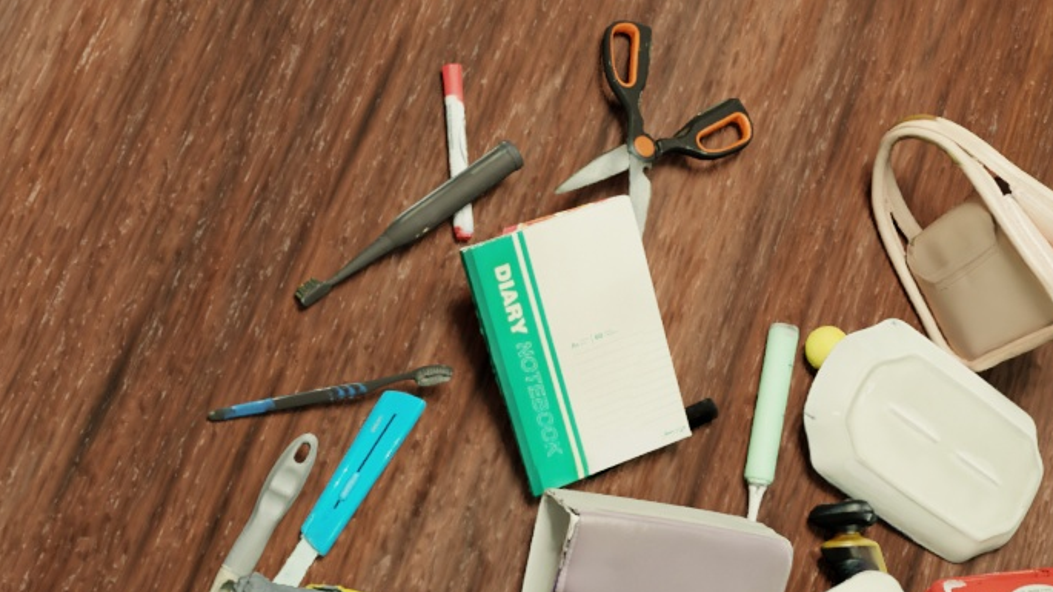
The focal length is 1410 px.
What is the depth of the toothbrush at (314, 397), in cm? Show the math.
Edge pixels: (207, 417), (453, 372)
Physical size parallel to the image plane ~ 19.3 cm
Size in pixels = sqrt((453 - 207)**2 + (417 - 372)**2) = 250 px
Distance = focal length * physical size / size in pixels = 1410 * 19.3 / 250 = 108.9 cm
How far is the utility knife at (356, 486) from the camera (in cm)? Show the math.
Edge pixels: (409, 394), (283, 584)
Physical size parallel to the image plane ~ 17.6 cm
Size in pixels = sqrt((409 - 283)**2 + (584 - 394)**2) = 228 px
Distance = focal length * physical size / size in pixels = 1410 * 17.6 / 228 = 108.8 cm
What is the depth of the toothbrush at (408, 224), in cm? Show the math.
Edge pixels: (299, 305), (519, 149)
Physical size parallel to the image plane ~ 21.4 cm
Size in pixels = sqrt((519 - 299)**2 + (305 - 149)**2) = 270 px
Distance = focal length * physical size / size in pixels = 1410 * 21.4 / 270 = 111.8 cm
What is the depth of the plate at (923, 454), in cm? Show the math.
Edge pixels: (820, 367), (1028, 513)
Physical size parallel to the image plane ~ 22.9 cm
Size in pixels = sqrt((1028 - 820)**2 + (513 - 367)**2) = 254 px
Distance = focal length * physical size / size in pixels = 1410 * 22.9 / 254 = 127.1 cm
